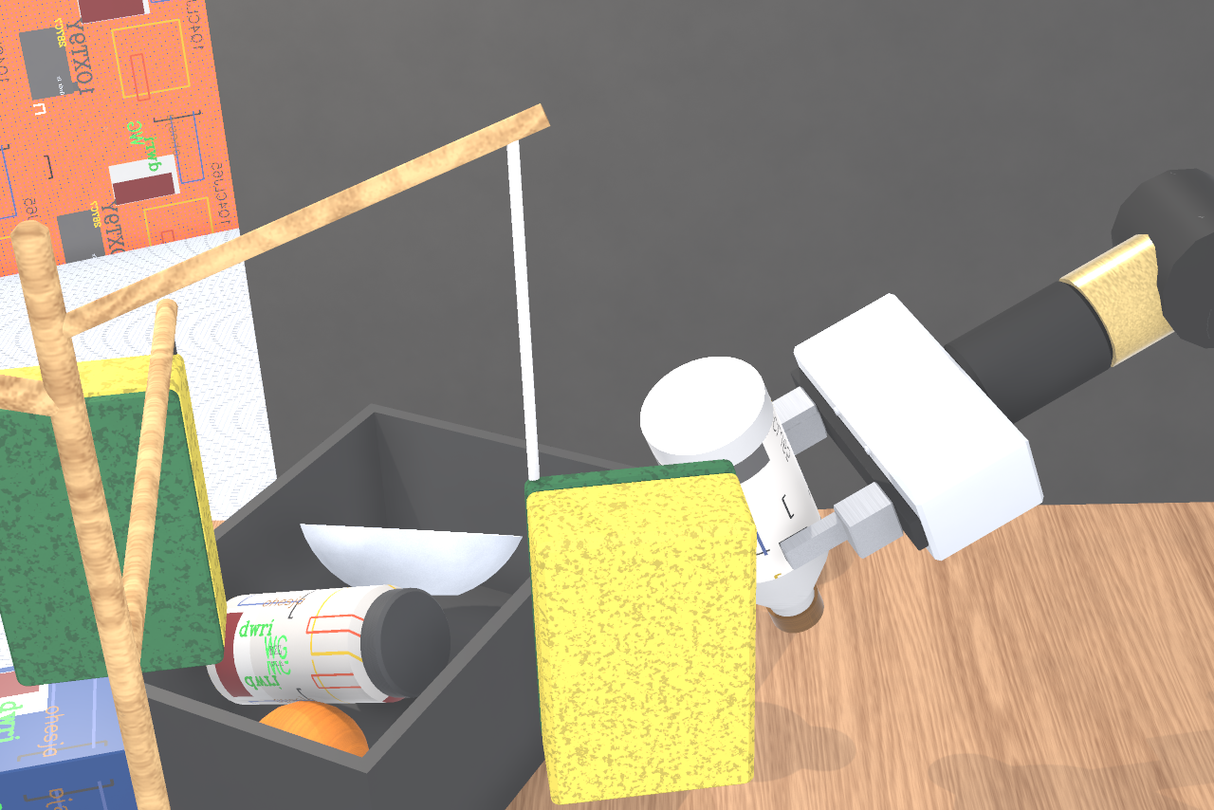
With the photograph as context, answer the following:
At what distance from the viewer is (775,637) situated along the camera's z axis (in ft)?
3.60

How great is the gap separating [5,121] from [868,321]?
9.273 ft

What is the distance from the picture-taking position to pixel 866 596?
1.13 meters

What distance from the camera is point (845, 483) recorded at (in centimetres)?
152.7

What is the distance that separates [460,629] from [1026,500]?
405 millimetres

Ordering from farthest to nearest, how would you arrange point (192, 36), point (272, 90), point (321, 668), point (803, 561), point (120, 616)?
1. point (192, 36)
2. point (272, 90)
3. point (321, 668)
4. point (803, 561)
5. point (120, 616)

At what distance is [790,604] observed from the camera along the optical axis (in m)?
0.92

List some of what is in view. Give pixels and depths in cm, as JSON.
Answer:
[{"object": "jar", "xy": [332, 646], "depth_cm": 92.3}, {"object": "bottle", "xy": [763, 462], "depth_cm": 83.4}]

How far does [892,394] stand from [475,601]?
0.37 m

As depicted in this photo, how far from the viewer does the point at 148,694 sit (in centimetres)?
87.9

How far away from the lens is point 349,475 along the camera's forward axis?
1.11 metres

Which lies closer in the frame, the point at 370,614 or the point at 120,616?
the point at 120,616

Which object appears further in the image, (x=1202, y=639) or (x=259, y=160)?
(x=259, y=160)

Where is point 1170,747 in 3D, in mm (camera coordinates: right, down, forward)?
(324, 197, 996)

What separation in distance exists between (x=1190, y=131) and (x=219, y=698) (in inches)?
33.74

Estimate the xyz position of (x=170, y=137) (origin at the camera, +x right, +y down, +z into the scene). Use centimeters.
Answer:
(-89.1, -54.7, 353.4)

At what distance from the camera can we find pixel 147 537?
1.654ft

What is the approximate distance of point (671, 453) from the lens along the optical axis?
0.82m
